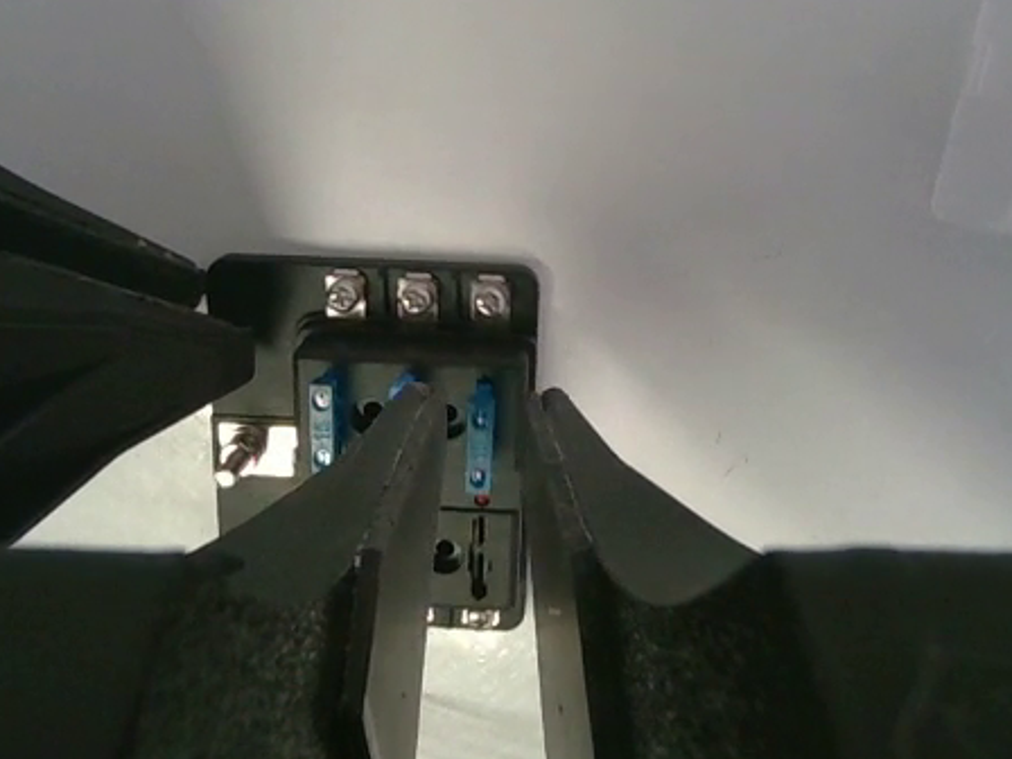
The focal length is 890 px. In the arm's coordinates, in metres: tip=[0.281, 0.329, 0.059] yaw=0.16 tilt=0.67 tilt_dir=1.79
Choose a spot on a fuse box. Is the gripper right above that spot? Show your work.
Fuse box: pixel (414, 299)
Spot straight below the gripper: (479, 351)
Gap right in the image ≈ -0.015 m
Gap up in the image ≈ 0.009 m
Image right, in the arm's axes = (cos(yaw), sin(yaw)) = (cos(0.16), sin(0.16)) = (0.987, 0.159)
Image up, in the arm's axes = (-sin(yaw), cos(yaw)) = (-0.159, 0.987)
Move = gap right * image right + gap up * image up = -0.015 * (0.987, 0.159) + 0.009 * (-0.159, 0.987) = (-0.016, 0.006) m
Target = tip + move = (0.281, 0.329) + (-0.016, 0.006) = (0.265, 0.335) m
Length of the move = sqrt((-0.016)^2 + 0.006^2) = 0.017 m
Lined up (within 0.02 m)? 0.017 < 0.02, so yes
